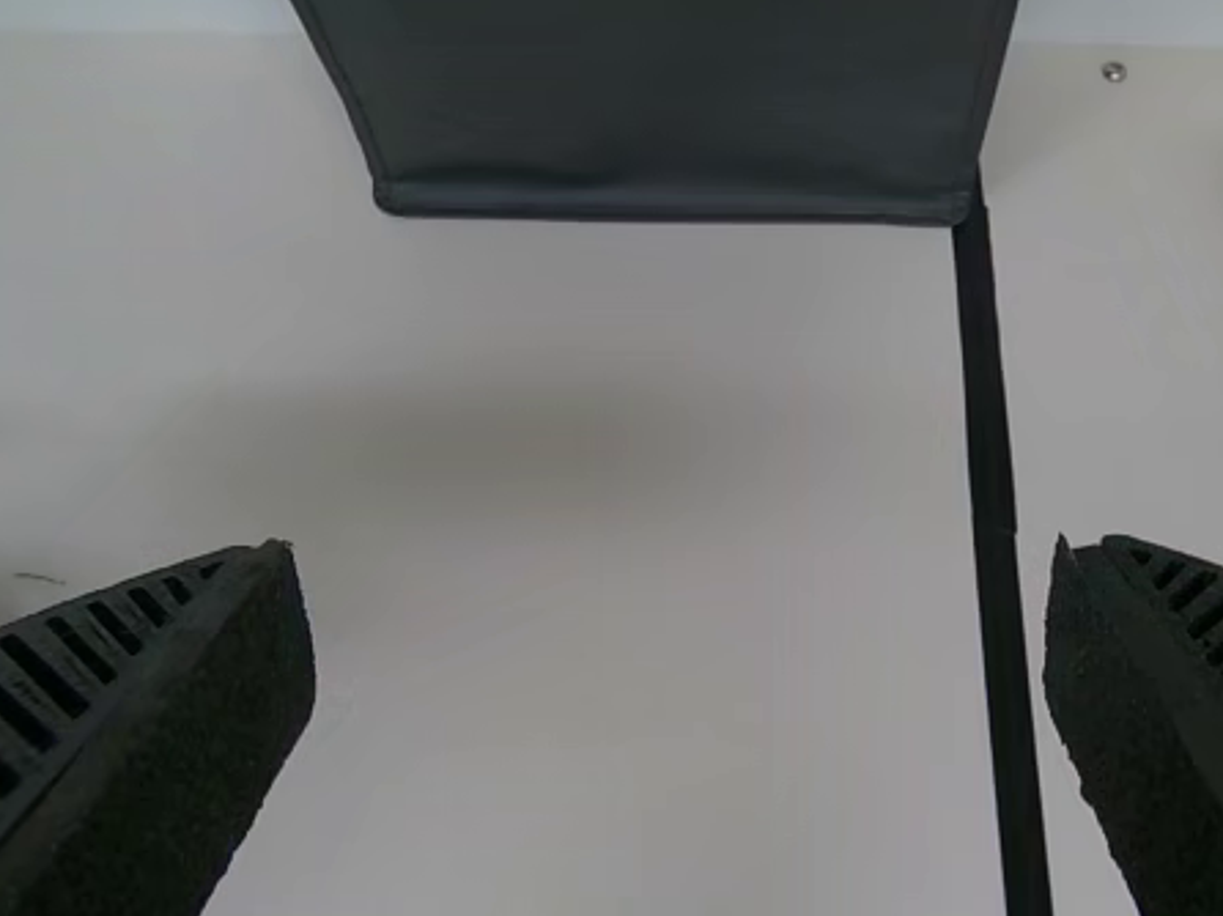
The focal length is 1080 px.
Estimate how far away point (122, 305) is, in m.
0.52
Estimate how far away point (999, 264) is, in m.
0.53
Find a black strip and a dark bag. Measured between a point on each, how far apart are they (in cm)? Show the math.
Black strip: pixel (977, 289), depth ≈ 52.6 cm
Dark bag: pixel (563, 28), depth ≈ 44.1 cm
Offset in the image plane ≈ 20.8 cm
Depth offset = 52.6 - 44.1 = 8.5 cm
Straight-line distance = √(offset in the image plane² + depth offset²) = √(20.8² + 8.5²) = 22.5 cm
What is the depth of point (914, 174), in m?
0.52
